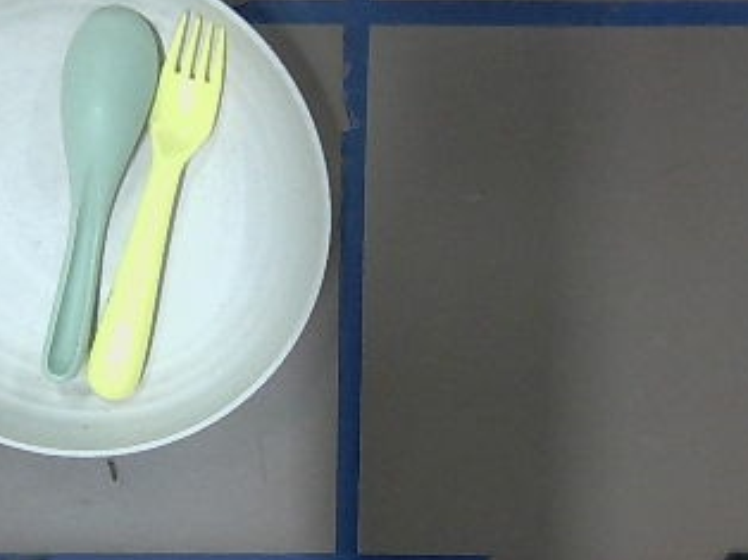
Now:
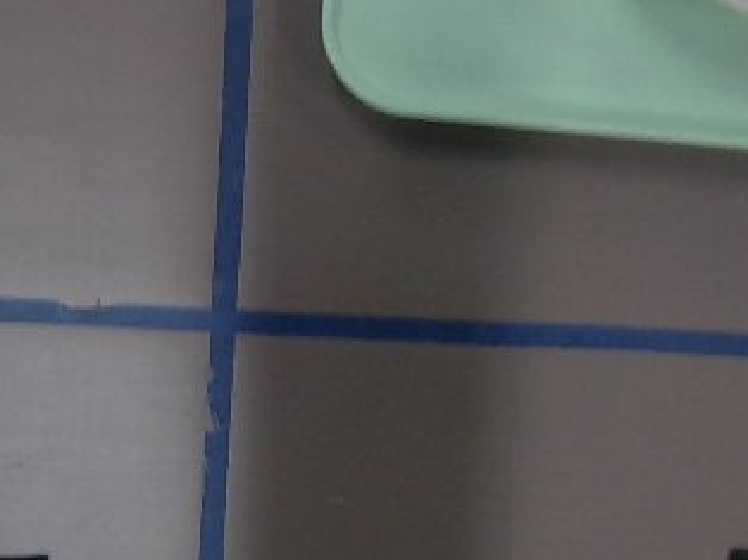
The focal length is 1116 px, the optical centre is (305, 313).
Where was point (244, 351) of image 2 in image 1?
[378, 44]
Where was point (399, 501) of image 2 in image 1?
[536, 195]
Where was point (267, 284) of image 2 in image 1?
out of view
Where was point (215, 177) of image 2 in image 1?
out of view
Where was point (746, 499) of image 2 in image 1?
out of view
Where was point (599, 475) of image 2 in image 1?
[738, 159]
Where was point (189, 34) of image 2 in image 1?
out of view
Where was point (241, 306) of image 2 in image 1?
out of view
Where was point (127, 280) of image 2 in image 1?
out of view
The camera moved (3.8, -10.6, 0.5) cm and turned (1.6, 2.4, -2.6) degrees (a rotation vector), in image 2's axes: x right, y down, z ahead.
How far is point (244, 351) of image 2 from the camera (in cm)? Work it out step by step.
Same point in image 1: (378, 44)
Lens distortion: small
Without the rotation = (378, 44) rotated by (-1.6, -2.4, 2.6) degrees = (342, 80)
Parallax in y = 80 - 351 = -271 px
Pixels from centre = 80 - 313 = -233 px
Depth = (focal length * move down - pixels from centre * move ahead) / parallax = (1116 * (-10.6) - (-233) * 0.5) / (-271) = (-11829.6 - (-116.5)) / (-271) = -11713.1 / (-271) = 43.2 cm
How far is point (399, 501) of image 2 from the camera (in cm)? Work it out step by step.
Same point in image 1: (536, 195)
Lens distortion: small
Without the rotation = (536, 195) rotated by (-1.6, -2.4, 2.6) degrees = (491, 237)
Parallax in y = 237 - 501 = -264 px
Pixels from centre = 237 - 313 = -76 px
Depth = (focal length * move down - pixels from centre * move ahead) / parallax = (1116 * (-10.6) - (-76) * 0.5) / (-264) = (-11829.6 - (-38)) / (-264) = -11791.6 / (-264) = 44.7 cm
